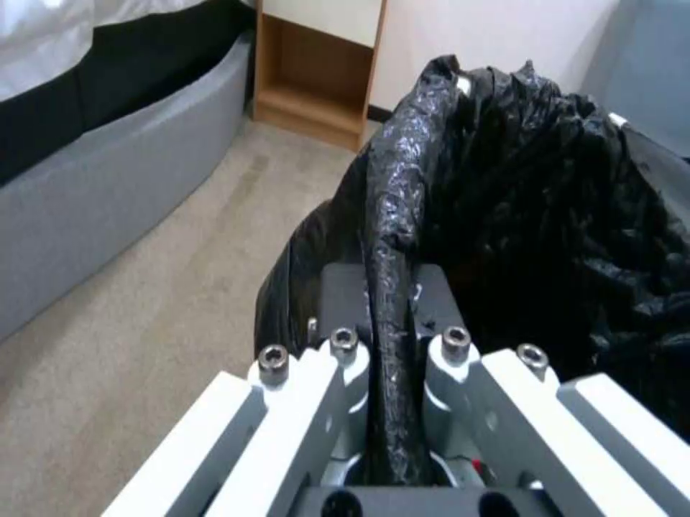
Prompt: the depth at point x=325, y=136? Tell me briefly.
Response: Depth: 126.5 centimeters.

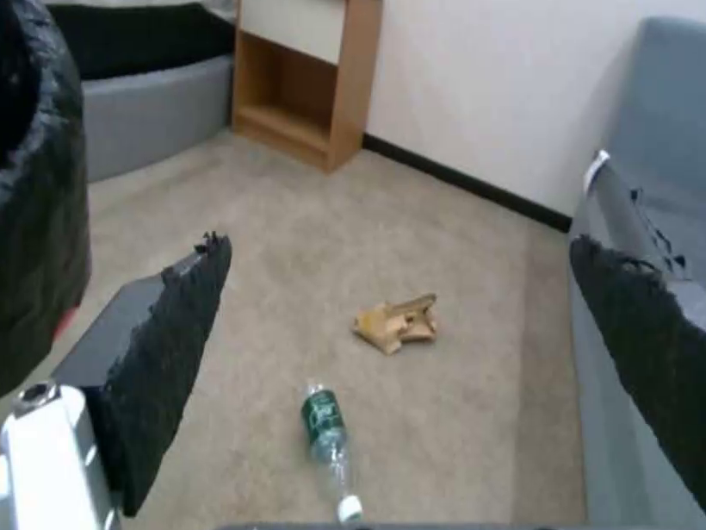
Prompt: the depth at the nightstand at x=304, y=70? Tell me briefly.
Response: Depth: 166.7 centimeters.

